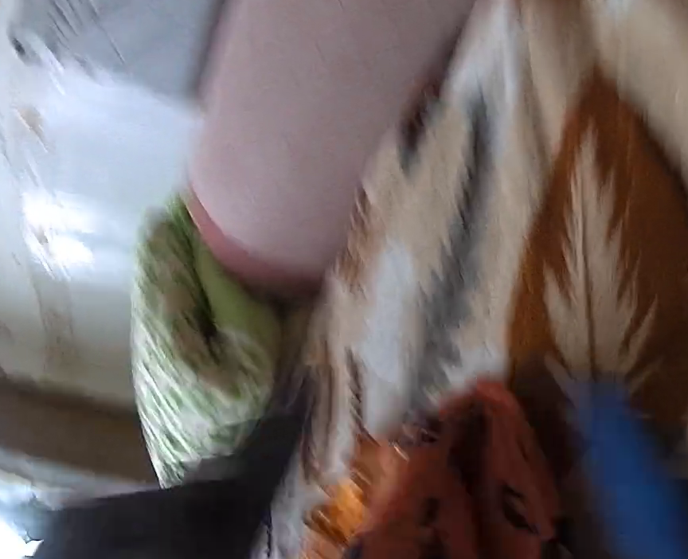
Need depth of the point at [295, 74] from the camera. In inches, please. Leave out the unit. 16.9
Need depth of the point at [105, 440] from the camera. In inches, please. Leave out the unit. 49.0
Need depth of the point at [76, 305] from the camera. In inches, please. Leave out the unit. 44.4
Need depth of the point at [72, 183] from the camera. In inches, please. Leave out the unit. 33.9
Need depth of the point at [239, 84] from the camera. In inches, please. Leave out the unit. 18.8
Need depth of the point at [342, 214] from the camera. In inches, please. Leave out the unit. 20.1
